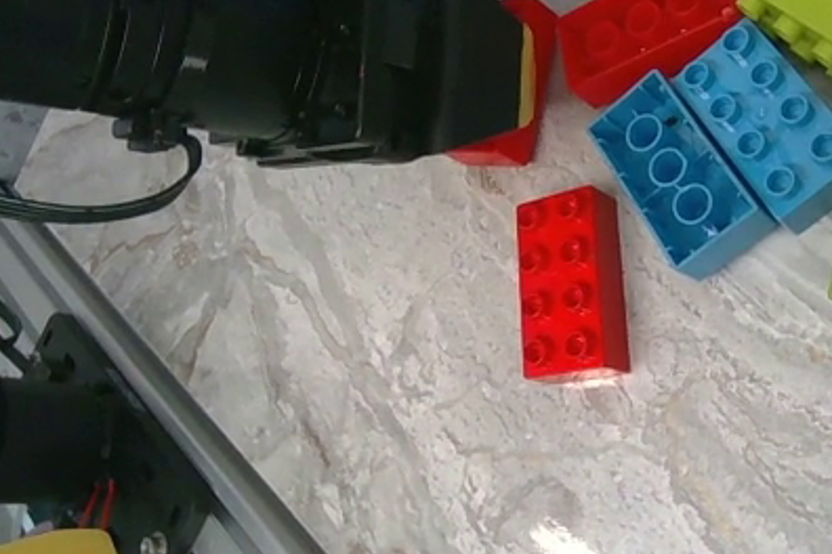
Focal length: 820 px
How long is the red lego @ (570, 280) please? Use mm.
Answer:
65 mm
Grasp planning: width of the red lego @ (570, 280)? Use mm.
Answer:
36 mm
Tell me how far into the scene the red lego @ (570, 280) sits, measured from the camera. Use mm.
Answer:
280 mm
